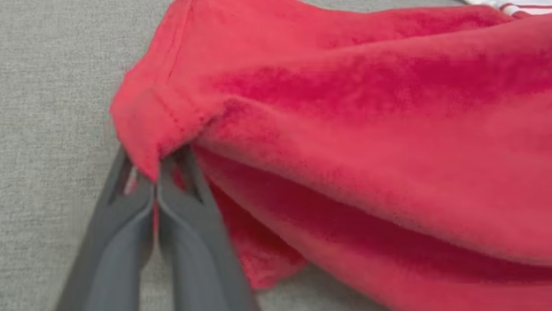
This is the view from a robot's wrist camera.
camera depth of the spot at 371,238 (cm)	17.0
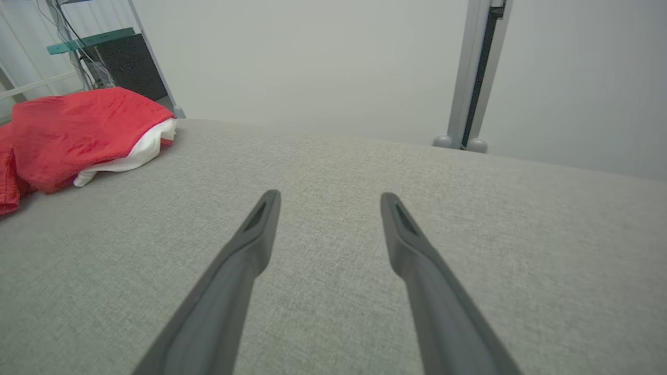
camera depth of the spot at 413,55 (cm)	50.9
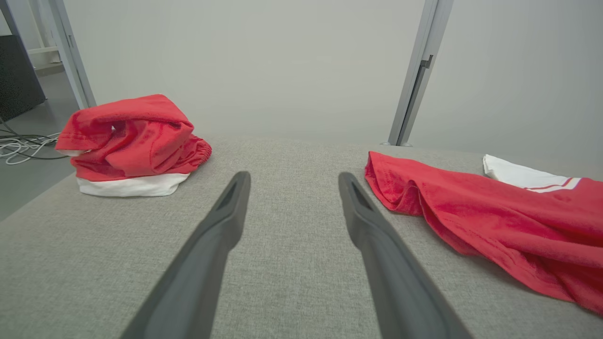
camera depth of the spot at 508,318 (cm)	16.7
